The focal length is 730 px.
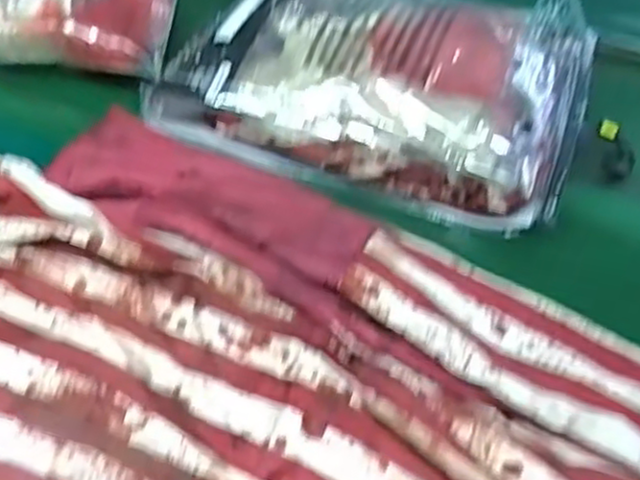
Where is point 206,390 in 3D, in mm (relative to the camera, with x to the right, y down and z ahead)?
(-80, 104, 512)

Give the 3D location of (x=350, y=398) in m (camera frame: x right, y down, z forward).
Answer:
(0.020, 0.105, 0.492)

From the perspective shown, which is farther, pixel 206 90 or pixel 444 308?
pixel 206 90

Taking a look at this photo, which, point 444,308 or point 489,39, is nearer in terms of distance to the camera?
point 444,308

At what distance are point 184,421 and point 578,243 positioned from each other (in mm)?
429

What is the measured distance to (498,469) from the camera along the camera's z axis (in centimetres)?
45.8

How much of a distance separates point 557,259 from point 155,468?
1.454 feet

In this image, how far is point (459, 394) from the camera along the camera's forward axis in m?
0.499

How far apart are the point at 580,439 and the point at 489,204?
231mm

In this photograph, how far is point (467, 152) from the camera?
25.43 inches

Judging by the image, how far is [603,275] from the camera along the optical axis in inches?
28.19

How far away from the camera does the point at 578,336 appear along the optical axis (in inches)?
21.55

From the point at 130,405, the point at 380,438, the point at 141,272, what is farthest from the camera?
the point at 141,272

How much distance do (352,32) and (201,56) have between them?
156 millimetres

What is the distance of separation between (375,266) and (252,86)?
0.812ft

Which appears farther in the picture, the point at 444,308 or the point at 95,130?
the point at 95,130

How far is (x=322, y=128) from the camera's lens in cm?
67.6

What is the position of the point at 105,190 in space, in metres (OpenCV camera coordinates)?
(-0.184, -0.042, 0.611)

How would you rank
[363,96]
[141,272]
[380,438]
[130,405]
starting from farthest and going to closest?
1. [363,96]
2. [141,272]
3. [130,405]
4. [380,438]

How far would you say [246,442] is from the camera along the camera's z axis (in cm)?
47.8

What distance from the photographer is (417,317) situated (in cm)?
51.9

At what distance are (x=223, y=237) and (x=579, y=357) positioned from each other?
272 mm

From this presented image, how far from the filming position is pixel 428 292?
1.830 feet
